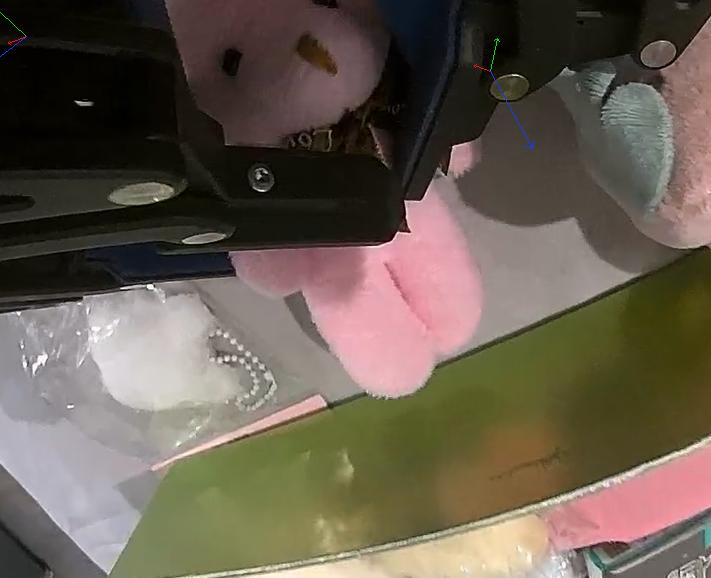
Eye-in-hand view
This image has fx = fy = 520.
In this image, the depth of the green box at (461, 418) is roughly 14.7 centimeters.
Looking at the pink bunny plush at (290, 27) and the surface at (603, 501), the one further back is the surface at (603, 501).
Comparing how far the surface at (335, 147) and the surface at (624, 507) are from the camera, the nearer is the surface at (335, 147).
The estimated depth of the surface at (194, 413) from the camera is 20.2 centimeters.
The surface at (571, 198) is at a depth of 14.7 centimeters.
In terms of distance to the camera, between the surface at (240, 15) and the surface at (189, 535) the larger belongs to the surface at (189, 535).
